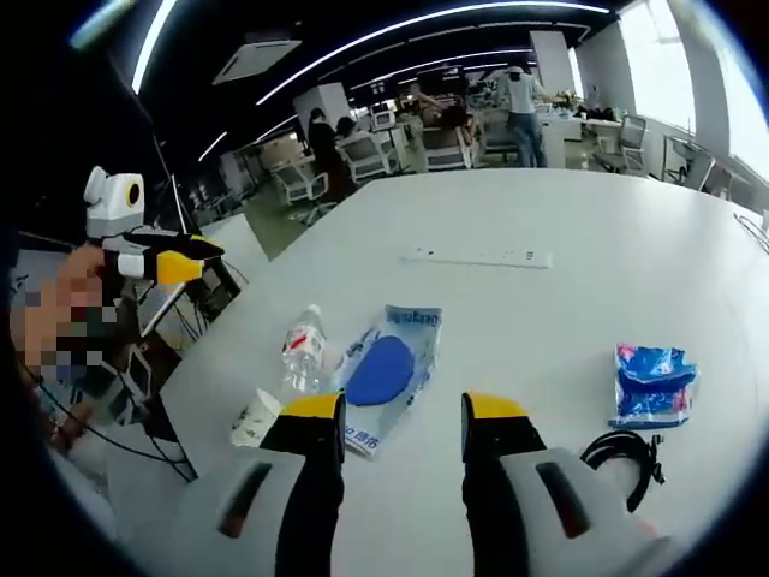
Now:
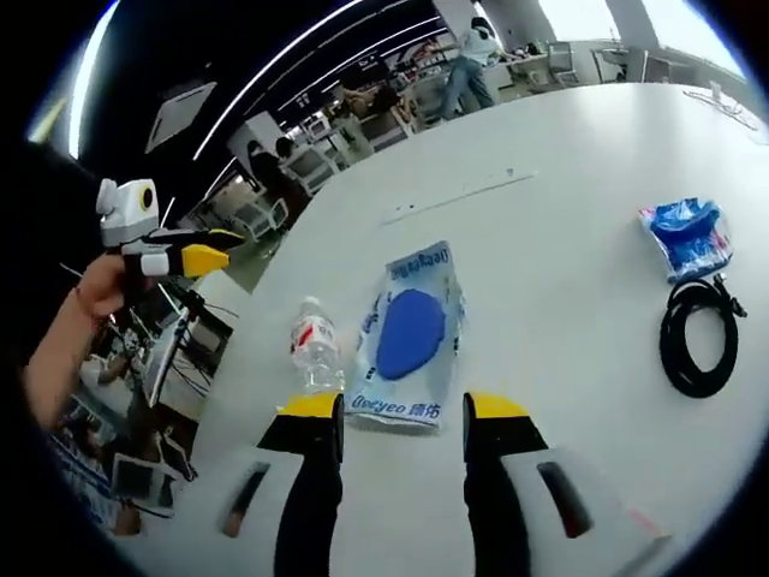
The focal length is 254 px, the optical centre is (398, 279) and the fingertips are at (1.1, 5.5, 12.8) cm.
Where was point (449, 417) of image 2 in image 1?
[383, 450]
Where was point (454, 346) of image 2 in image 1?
[408, 402]
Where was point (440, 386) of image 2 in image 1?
[386, 426]
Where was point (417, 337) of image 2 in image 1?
[385, 379]
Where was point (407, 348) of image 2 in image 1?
[374, 384]
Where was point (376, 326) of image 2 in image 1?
[358, 355]
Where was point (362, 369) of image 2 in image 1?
[333, 386]
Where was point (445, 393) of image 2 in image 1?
[387, 433]
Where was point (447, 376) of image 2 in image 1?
[393, 422]
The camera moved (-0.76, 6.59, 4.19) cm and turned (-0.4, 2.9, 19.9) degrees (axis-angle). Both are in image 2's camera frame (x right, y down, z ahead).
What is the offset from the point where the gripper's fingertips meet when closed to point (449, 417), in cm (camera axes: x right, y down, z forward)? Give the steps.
Match in image 1: (383, 450)
Lens distortion: too large to triangulate
Depth: about 19.5 cm
Right of the camera: about 4.4 cm
Down from the camera: about 12.0 cm
From the fingertips = (right, down, depth) - fingertips = (4.4, 12.0, 19.5) - (1.1, 5.5, 12.8) = (3.3, 6.5, 6.7) cm
Is that point where the fingertips would close? no
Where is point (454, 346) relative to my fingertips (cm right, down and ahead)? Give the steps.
Match in image 1: (408, 402)
Lens distortion: too large to triangulate
Depth: about 22.6 cm
Right of the camera: about 5.3 cm
Down from the camera: about 6.2 cm
From the fingertips = (right, down, depth) - fingertips = (5.3, 6.2, 22.6) - (1.1, 5.5, 12.8) = (4.2, 0.7, 9.8) cm
Is that point where the fingertips would close? no
